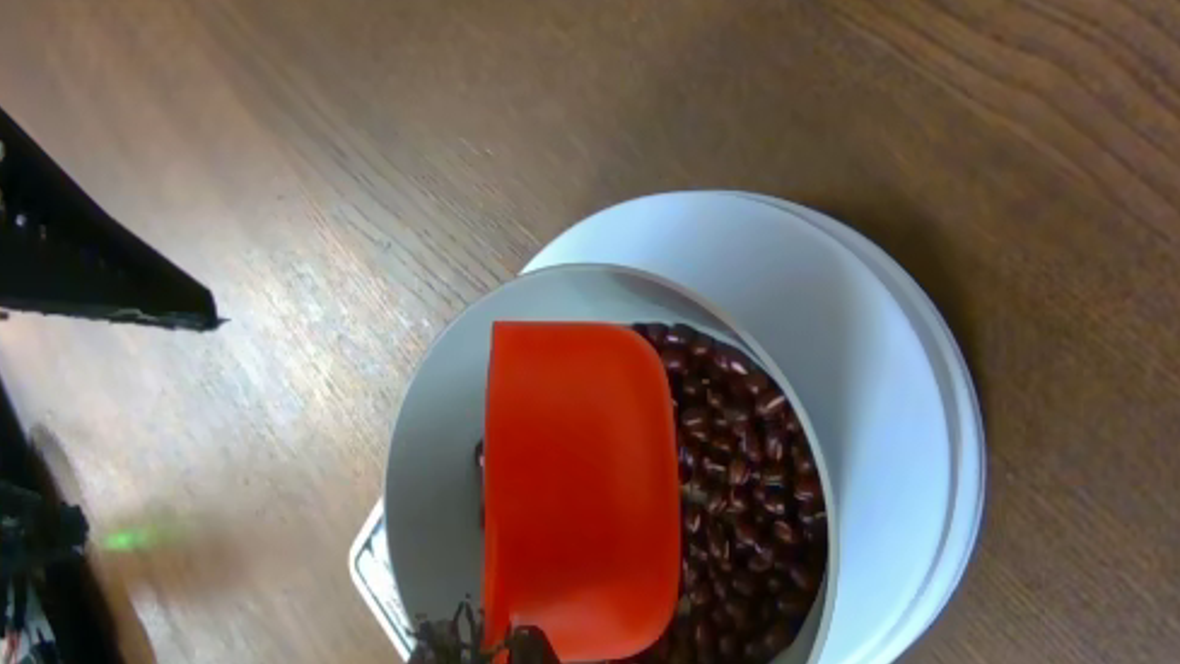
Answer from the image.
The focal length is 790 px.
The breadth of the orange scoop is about 3 cm.
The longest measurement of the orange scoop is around 5 cm.
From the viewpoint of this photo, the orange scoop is 12 cm away.
